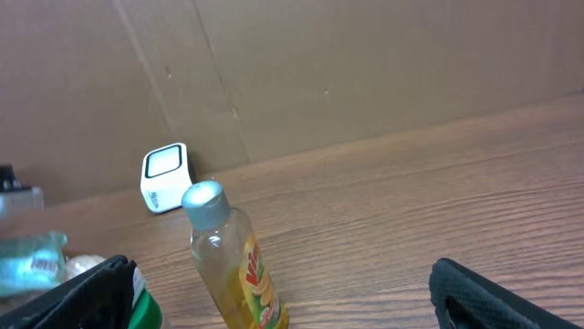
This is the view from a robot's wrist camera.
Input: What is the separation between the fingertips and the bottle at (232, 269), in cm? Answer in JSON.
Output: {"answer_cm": 14.1}
